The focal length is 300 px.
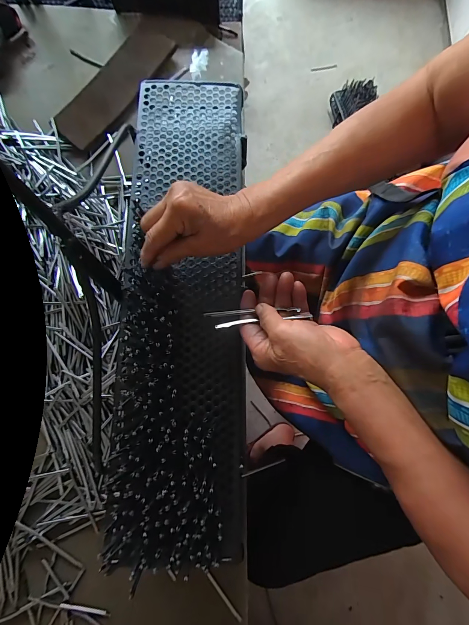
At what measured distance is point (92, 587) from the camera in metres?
0.393

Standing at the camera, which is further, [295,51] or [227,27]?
[295,51]

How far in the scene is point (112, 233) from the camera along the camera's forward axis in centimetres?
46.4

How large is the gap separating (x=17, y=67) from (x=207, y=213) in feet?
1.811

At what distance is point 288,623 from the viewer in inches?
32.91

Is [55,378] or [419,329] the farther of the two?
[55,378]

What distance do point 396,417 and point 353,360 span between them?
0.182 ft

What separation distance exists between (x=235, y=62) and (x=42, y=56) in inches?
13.69

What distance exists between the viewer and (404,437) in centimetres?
23.8

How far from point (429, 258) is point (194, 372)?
265 mm

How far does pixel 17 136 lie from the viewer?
49.5cm

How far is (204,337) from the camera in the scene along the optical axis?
1.164 ft

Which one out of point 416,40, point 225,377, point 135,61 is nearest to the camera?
point 225,377

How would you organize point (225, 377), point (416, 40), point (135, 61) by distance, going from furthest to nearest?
point (416, 40) > point (135, 61) > point (225, 377)

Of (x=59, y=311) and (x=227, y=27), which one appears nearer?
(x=59, y=311)

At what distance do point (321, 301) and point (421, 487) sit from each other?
0.910ft

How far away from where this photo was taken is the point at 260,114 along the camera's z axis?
1121 mm

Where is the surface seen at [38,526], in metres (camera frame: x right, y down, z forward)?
(-0.261, 0.284, 0.400)

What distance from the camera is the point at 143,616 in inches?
15.21

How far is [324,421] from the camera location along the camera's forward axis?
1.485 feet

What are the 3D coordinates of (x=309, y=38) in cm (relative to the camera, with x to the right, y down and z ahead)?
(28.9, -106.1, 116.3)

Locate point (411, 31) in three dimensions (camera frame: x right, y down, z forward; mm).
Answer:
(668, -1061, 1133)

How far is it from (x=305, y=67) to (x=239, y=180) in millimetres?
1098
